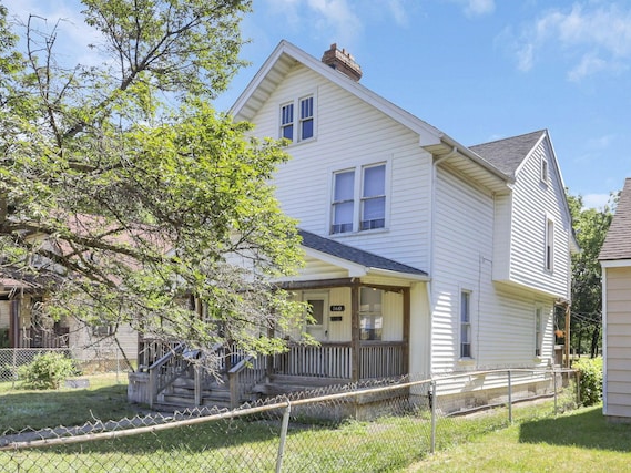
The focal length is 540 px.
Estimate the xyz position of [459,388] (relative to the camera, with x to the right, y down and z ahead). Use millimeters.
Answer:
(3400, 3581, 12762)

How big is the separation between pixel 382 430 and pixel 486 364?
6.09m

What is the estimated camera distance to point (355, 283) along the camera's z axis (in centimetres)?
1087

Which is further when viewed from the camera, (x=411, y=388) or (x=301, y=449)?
(x=411, y=388)

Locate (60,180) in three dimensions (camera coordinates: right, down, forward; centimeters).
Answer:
(-259, -57, 556)

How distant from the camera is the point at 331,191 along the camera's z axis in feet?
45.8

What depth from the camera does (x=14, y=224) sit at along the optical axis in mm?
6359

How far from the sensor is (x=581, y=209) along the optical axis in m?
38.1

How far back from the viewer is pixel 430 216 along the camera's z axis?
12.1 metres

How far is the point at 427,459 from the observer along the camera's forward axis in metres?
7.37

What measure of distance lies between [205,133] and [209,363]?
3.27 m

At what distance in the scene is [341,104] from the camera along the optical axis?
13.9 m

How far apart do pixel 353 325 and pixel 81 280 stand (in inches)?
222

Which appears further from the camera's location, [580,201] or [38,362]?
[580,201]

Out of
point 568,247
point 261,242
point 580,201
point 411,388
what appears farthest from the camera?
point 580,201

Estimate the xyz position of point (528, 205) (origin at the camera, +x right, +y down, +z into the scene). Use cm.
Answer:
(644, -94, 1634)

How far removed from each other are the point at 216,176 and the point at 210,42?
14.1 ft

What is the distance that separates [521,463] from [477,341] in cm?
712

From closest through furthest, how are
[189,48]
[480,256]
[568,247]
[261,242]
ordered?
1. [261,242]
2. [189,48]
3. [480,256]
4. [568,247]

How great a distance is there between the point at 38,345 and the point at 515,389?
1835 cm

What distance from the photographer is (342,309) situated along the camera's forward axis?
515 inches

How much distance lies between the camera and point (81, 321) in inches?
279

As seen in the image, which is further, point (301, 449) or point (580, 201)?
point (580, 201)
